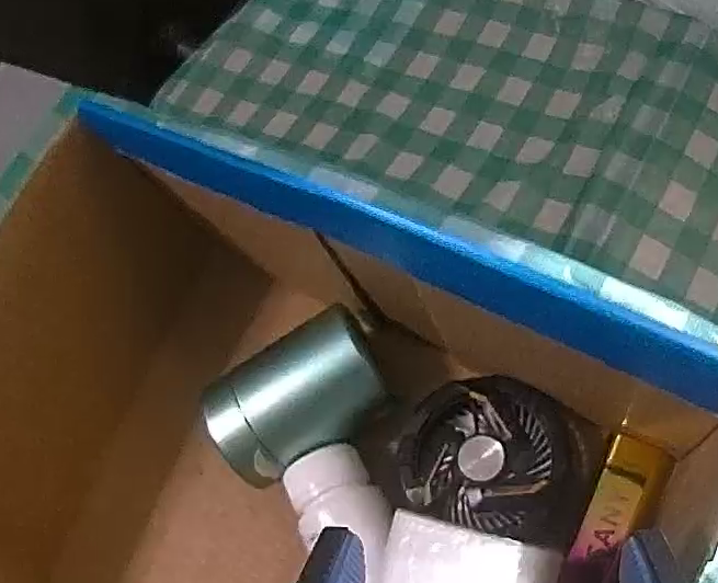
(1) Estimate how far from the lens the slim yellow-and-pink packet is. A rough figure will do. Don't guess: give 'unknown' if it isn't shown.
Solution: roughly 21 cm
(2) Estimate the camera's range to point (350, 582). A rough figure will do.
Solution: roughly 10 cm
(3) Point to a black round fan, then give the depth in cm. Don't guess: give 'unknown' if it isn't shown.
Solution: (486, 459), 21 cm
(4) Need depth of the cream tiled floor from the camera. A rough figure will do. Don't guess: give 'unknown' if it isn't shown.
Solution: unknown
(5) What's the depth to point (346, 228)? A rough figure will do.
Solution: roughly 17 cm
